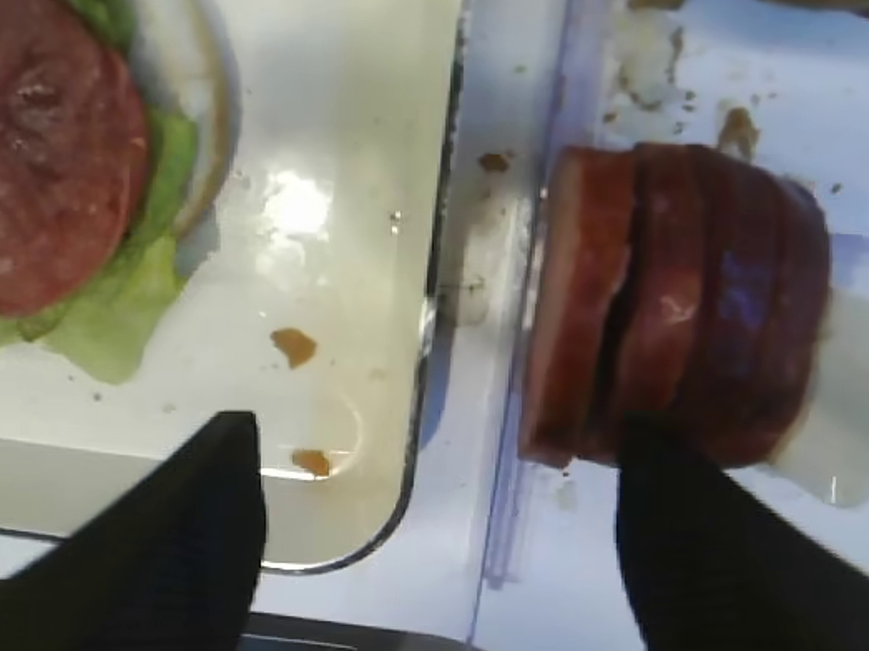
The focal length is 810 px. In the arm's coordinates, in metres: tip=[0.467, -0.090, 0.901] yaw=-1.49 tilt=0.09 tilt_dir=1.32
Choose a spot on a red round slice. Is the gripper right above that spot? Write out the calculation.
Red round slice: at (25, 115)
Where the gripper would land: (467, 268)
Error right in the picture ≈ -0.086 m
Error up in the picture ≈ 0.041 m
Picture right, in the arm's axes = (cos(yaw), sin(yaw)) = (cos(-1.49), sin(-1.49)) = (0.081, -0.997)
Picture up, in the arm's axes = (-sin(yaw), cos(yaw)) = (0.997, 0.081)
Move = error right × picture right + error up × picture up = -0.086 × (0.081, -0.997) + 0.041 × (0.997, 0.081) = (0.034, 0.089) m
New position = tip + move = (0.467, -0.090) + (0.034, 0.089) = (0.501, -0.001) m
Length of the move = √(0.034² + 0.089²) = 0.095 m
Lined up (within 0.02 m)? 0.095 ≥ 0.02, so no
